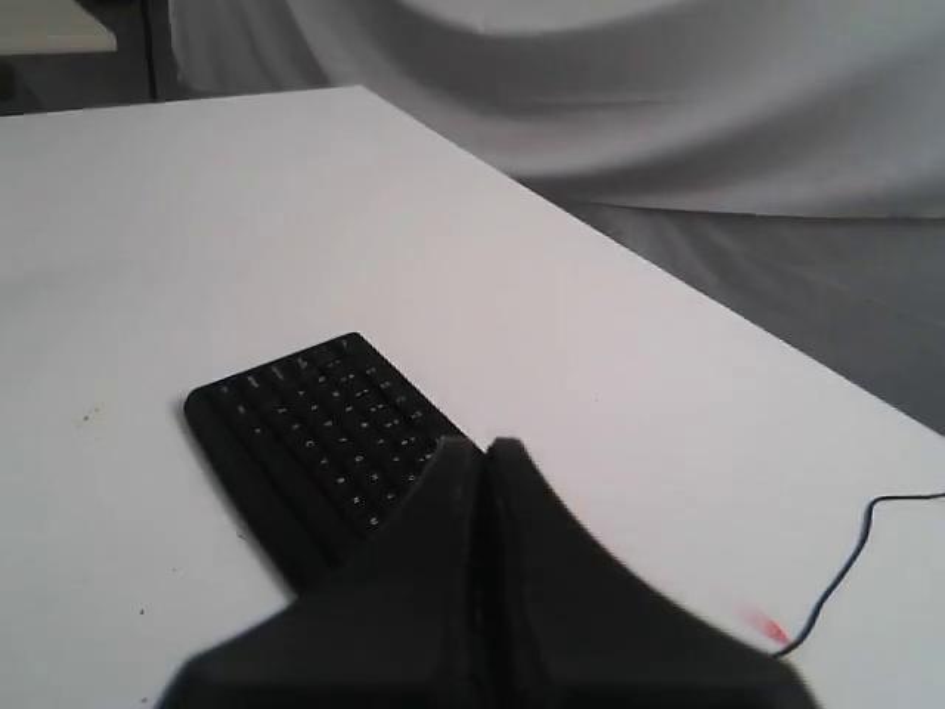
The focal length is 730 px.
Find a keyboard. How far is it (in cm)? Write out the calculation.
Pixel: (316, 439)
Edges: (233, 503), (404, 376)
Apparent span = √((404 - 233)² + (503 - 376)²) = 213 px
Real span ≈ 14.9 cm
Depth = focal length · real span / apparent span = 730 · 14.9 / 213 = 51.1 cm
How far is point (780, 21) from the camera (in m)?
1.04
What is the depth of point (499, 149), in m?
1.42
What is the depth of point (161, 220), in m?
0.70
